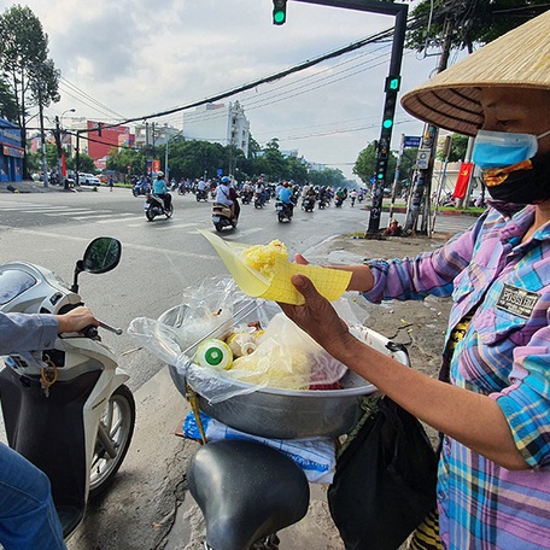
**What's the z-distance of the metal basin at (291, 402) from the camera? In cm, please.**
86.8

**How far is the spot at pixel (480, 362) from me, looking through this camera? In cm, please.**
76.9

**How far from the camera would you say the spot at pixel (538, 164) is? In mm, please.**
772

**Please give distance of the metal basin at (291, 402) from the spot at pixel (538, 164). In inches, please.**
20.9

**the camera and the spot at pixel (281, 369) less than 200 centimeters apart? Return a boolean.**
True

